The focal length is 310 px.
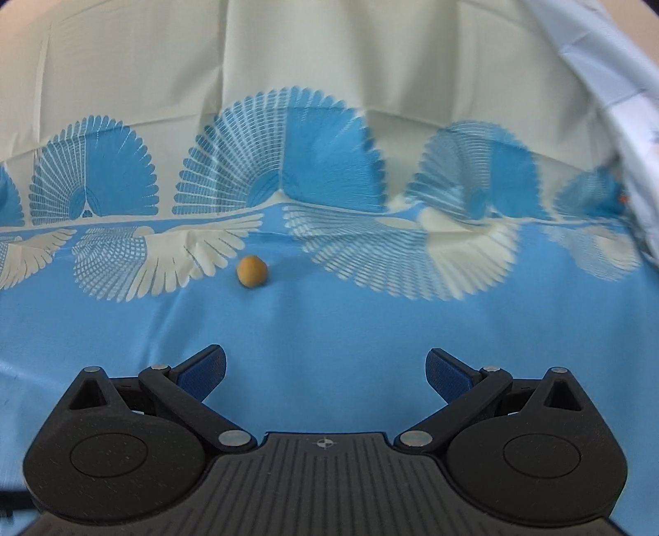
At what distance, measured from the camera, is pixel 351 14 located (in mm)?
270

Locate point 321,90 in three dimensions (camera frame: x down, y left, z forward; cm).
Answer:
(-21.1, 0.6, 30.5)

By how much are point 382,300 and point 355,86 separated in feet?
0.787

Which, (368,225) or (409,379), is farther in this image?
(368,225)

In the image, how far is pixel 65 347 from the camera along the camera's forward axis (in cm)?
19.0

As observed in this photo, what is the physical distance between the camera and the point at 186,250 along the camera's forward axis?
0.967ft

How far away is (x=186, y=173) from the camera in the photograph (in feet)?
1.126

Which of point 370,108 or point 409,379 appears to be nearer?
point 409,379

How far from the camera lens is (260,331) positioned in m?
0.218

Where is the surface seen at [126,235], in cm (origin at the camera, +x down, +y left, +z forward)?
(-5.1, 25.0, 32.4)

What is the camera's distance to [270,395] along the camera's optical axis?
0.583 ft

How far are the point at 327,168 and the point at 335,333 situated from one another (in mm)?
205

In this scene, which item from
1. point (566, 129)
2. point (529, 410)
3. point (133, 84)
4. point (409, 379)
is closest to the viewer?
point (529, 410)

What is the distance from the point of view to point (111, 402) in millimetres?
61

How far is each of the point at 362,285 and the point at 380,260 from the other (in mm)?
39

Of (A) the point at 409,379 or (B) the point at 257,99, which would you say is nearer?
(A) the point at 409,379

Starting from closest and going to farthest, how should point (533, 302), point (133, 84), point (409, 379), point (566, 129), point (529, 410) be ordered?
point (529, 410) < point (409, 379) < point (533, 302) < point (133, 84) < point (566, 129)

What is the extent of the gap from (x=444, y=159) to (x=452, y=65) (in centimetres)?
13.8

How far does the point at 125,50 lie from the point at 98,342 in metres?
0.370

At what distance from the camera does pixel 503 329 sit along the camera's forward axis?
218 mm

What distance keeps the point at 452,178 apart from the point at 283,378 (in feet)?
1.036

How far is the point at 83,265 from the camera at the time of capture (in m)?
0.281

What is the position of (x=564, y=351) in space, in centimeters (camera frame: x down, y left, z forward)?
(6.1, -19.5, 19.2)
